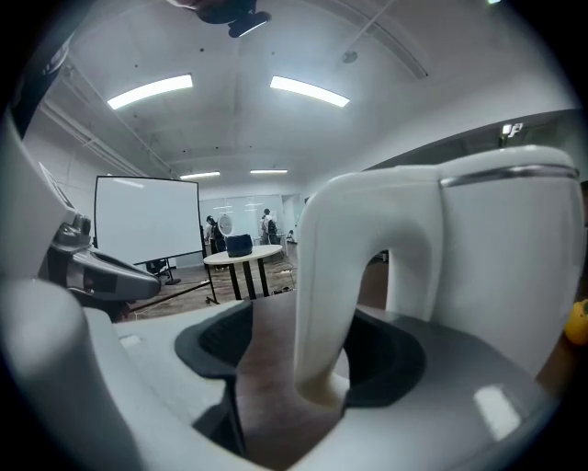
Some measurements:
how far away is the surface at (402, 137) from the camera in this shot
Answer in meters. 1.944
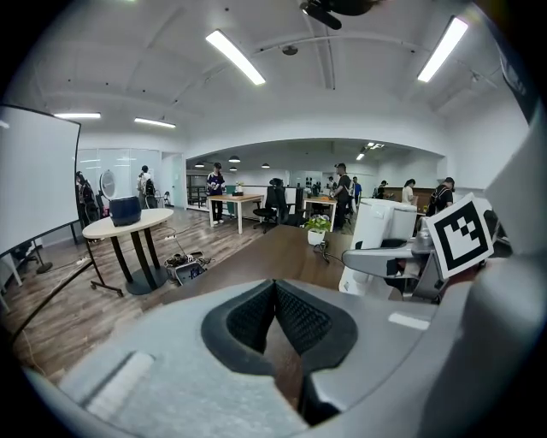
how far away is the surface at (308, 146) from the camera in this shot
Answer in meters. 4.648
